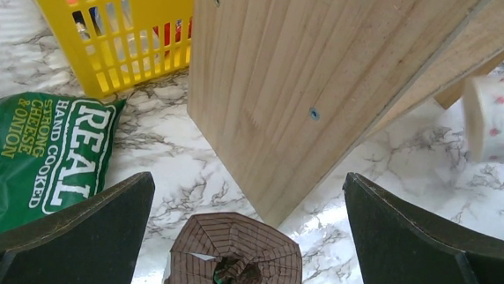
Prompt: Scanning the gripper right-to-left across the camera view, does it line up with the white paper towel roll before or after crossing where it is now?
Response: Before

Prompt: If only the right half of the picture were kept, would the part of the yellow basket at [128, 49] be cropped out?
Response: Yes

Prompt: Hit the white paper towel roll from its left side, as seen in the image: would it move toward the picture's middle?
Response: No

